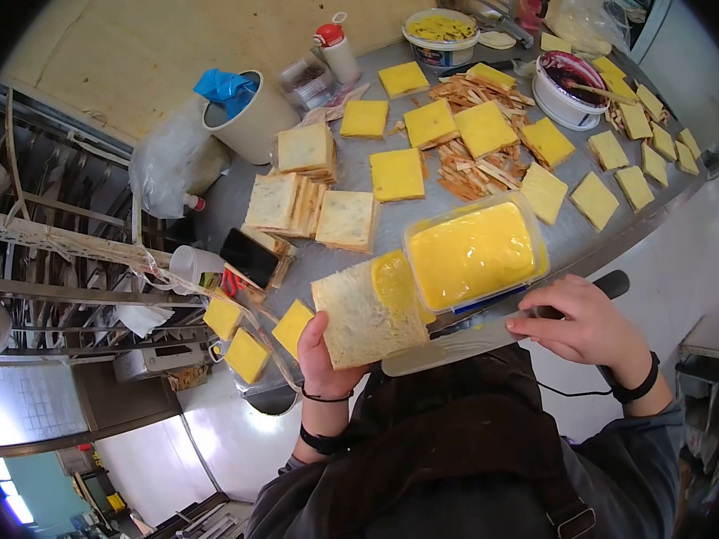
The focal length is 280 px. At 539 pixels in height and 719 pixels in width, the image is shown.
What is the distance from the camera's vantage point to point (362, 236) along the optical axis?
20.63 inches

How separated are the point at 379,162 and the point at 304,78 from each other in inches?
15.22

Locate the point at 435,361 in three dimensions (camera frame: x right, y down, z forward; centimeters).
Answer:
(7.3, 8.9, 24.9)

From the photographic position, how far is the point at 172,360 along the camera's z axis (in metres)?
1.172

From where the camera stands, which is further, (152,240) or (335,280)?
(152,240)

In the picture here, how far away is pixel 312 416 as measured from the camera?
320mm

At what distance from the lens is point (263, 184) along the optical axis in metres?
0.522

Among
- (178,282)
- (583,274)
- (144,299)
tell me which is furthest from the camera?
(144,299)

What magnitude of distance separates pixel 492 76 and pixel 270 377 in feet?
2.962

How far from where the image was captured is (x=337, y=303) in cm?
30.0

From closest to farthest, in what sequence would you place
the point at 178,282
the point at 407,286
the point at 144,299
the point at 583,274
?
the point at 407,286
the point at 583,274
the point at 178,282
the point at 144,299

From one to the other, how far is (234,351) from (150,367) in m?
0.858

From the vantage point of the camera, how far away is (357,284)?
0.298 meters

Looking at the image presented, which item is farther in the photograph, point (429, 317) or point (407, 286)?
point (429, 317)

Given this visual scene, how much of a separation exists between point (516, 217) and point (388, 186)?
10.58 inches

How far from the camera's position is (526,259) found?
0.458m

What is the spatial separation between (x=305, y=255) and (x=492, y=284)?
405 mm

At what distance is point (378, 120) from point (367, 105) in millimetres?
53

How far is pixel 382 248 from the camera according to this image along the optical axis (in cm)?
58.2

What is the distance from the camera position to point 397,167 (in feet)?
1.819

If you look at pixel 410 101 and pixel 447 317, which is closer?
pixel 447 317

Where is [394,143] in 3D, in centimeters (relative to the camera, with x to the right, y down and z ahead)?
(7.9, -29.1, 58.8)

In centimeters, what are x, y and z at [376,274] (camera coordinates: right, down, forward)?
(1.8, 0.5, 29.0)
